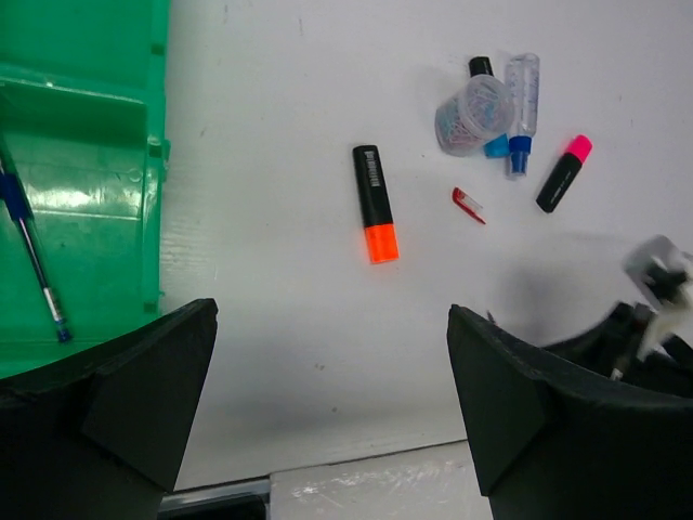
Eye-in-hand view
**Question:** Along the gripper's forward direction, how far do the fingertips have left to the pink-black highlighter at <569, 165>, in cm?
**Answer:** 31.2 cm

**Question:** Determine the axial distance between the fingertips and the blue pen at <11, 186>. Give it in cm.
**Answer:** 12.3 cm

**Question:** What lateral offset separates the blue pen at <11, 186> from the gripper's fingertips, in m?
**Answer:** 0.207 m left

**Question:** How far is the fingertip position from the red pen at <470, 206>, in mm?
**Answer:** 323 mm

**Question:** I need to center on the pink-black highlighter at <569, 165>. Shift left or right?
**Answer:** right

